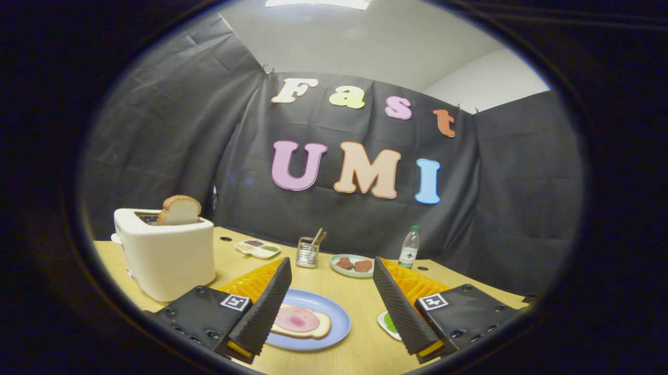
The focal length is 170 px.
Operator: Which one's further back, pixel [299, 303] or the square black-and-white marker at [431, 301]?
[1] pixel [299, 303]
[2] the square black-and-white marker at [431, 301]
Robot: [1] pixel [299, 303]
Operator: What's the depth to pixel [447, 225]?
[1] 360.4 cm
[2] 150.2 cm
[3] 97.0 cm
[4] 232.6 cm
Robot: [3] 97.0 cm
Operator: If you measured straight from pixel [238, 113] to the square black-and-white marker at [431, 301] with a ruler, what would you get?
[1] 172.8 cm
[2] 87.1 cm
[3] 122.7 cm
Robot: [3] 122.7 cm
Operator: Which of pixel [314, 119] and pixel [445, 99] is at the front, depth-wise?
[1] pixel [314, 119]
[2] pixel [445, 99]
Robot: [1] pixel [314, 119]
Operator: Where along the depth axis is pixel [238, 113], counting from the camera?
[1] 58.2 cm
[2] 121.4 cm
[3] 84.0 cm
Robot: [3] 84.0 cm
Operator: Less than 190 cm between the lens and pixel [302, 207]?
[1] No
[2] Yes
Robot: [2] Yes
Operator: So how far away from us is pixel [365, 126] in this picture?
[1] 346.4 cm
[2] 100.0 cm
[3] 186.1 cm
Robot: [2] 100.0 cm
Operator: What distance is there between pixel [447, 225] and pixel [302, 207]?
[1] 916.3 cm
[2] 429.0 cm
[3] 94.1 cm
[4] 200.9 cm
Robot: [3] 94.1 cm
